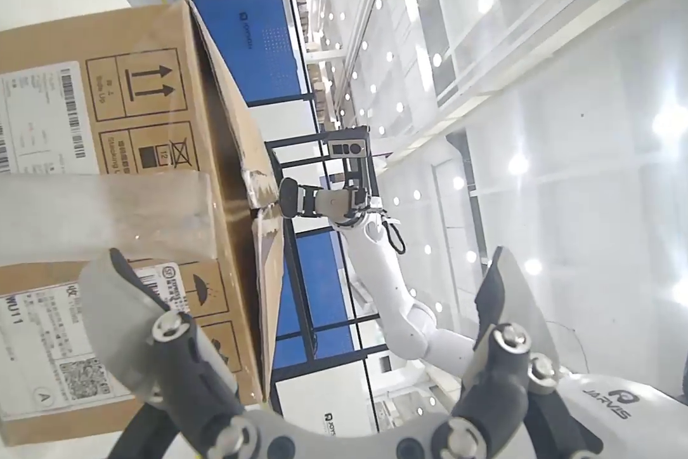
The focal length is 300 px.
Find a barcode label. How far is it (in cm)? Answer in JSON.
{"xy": [68, 91], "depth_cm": 14.7}
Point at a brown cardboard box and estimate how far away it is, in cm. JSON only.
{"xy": [130, 91], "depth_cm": 15.3}
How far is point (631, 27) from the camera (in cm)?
367.0
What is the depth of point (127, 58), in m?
0.151
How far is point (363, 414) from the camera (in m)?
3.190
